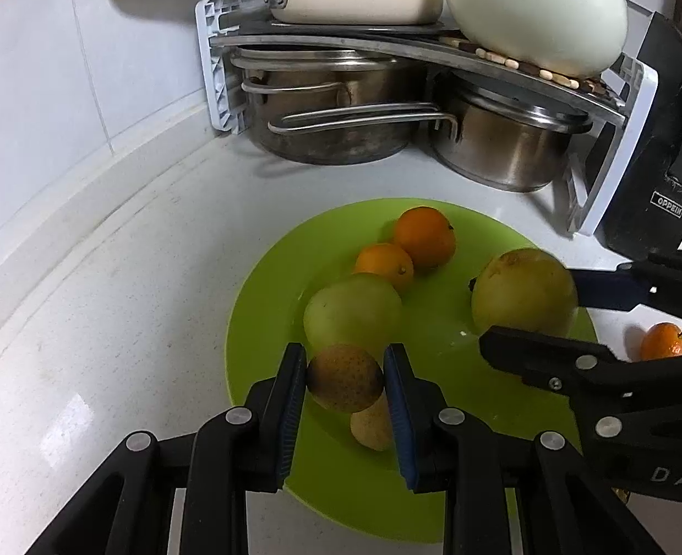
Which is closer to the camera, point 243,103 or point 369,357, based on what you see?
point 369,357

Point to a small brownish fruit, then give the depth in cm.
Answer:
(344, 378), 11.1 cm

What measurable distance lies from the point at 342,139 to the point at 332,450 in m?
0.255

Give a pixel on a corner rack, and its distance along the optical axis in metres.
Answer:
(404, 42), 0.210 metres

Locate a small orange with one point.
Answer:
[664,342]

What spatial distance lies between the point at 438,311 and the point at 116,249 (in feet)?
0.854

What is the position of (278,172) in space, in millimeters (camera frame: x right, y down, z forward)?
(-60, -100, 311)

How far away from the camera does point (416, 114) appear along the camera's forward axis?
0.255 metres

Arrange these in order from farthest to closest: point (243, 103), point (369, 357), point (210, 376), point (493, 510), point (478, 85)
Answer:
1. point (243, 103)
2. point (478, 85)
3. point (210, 376)
4. point (369, 357)
5. point (493, 510)

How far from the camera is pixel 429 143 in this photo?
1.107 feet

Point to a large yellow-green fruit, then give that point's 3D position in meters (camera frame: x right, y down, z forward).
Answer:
(523, 292), at (0.069, 0.006, 0.116)

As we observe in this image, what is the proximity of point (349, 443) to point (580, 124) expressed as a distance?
0.317 m

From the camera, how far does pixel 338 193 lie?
0.289m

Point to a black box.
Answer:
(652, 157)

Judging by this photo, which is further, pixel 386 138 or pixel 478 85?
pixel 386 138

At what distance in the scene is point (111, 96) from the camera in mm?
231

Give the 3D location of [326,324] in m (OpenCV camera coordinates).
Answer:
(-0.006, 0.021, 0.150)

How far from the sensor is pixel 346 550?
4.71 inches

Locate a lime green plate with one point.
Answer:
(449, 388)

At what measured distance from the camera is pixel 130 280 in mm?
223

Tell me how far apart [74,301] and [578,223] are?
0.421 m

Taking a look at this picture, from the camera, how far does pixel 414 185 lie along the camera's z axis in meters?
0.299

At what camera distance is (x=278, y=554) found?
0.117 metres
